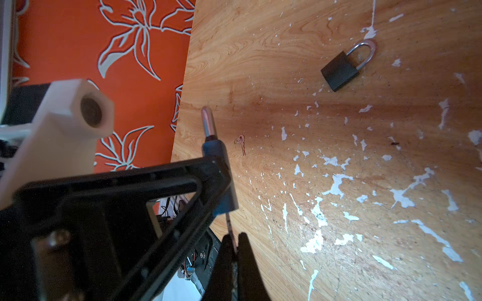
**I'm curious how wide the padlock is. Round it.**
The padlock: about 3 cm.

